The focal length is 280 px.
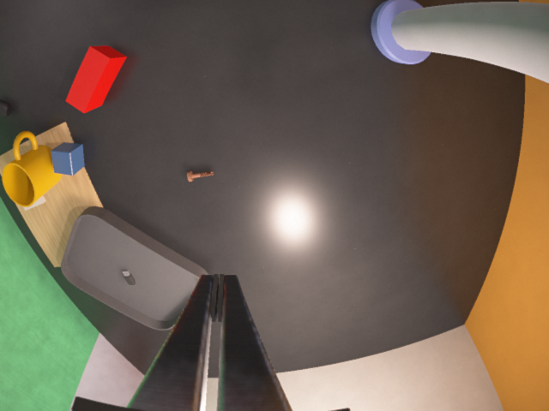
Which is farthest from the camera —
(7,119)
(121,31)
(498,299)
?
(498,299)

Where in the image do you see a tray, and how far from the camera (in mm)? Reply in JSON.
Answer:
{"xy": [117, 254], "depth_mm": 452}

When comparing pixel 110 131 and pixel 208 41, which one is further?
pixel 110 131

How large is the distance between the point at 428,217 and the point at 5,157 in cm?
78.1

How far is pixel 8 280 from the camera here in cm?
56.3

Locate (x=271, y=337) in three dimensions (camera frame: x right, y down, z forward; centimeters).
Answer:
(-0.1, 31.0, 60.8)

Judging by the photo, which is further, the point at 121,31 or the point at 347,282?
the point at 347,282

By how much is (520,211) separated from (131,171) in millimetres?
730

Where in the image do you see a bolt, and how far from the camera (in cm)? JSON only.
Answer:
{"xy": [198, 175], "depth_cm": 37.9}

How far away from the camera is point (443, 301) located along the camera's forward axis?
59.8 cm

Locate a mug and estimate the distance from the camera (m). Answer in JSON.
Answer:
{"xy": [35, 169], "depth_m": 0.296}

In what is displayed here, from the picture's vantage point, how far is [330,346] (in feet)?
2.124

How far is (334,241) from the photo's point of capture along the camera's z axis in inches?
18.40

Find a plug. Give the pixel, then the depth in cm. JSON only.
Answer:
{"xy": [129, 277], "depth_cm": 47.0}

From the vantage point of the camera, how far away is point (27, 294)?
0.632m

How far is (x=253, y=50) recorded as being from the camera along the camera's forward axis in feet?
1.013

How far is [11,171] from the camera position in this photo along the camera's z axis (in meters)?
0.296

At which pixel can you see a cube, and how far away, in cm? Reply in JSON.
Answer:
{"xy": [68, 158], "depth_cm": 31.7}

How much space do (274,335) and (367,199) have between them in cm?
38.3

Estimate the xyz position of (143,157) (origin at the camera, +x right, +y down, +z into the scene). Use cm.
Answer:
(-18.7, -7.1, 36.8)

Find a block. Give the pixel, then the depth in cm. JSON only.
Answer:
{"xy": [95, 78], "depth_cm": 26.0}

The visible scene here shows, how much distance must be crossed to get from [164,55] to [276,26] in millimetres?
146

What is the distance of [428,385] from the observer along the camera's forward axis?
56.8 centimetres
